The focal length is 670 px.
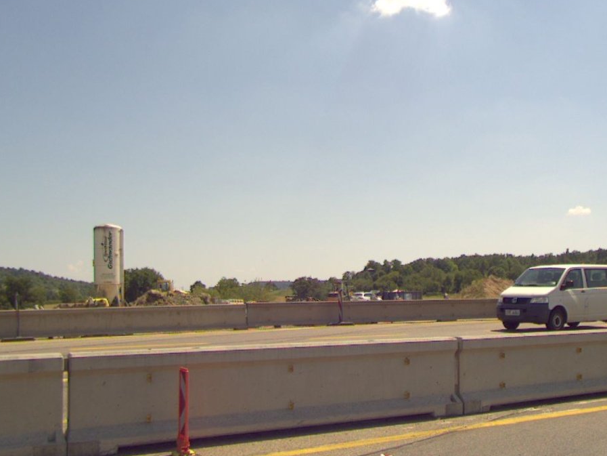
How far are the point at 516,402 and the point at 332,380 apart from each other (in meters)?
2.30

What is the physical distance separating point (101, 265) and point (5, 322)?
142 feet

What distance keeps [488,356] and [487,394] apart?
438 mm

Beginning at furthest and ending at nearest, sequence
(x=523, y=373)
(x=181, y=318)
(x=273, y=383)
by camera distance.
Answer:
(x=181, y=318) > (x=523, y=373) > (x=273, y=383)

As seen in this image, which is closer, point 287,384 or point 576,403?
point 287,384

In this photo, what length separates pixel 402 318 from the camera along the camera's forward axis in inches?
836

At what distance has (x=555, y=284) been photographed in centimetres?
1926

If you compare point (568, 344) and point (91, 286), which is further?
point (91, 286)

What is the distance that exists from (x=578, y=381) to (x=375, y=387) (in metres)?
3.00

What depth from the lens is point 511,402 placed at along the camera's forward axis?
7292 mm

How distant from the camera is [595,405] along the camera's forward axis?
7.11 meters

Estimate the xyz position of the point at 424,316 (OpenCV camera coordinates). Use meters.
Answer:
(4.20, 2.92, 22.71)

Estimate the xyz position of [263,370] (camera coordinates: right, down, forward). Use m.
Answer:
(-0.37, 1.28, 6.17)

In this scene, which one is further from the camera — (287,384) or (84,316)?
(84,316)

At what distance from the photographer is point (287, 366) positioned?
6.27 metres

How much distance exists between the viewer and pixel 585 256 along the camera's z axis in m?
20.7

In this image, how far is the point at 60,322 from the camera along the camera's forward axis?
1874 centimetres

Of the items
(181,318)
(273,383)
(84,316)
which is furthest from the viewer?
(181,318)

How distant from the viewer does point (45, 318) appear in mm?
18623

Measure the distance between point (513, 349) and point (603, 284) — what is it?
1438 cm

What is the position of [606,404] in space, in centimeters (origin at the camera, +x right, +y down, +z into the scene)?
(339, 188, 723)

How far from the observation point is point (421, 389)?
22.8ft

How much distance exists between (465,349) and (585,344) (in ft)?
6.80
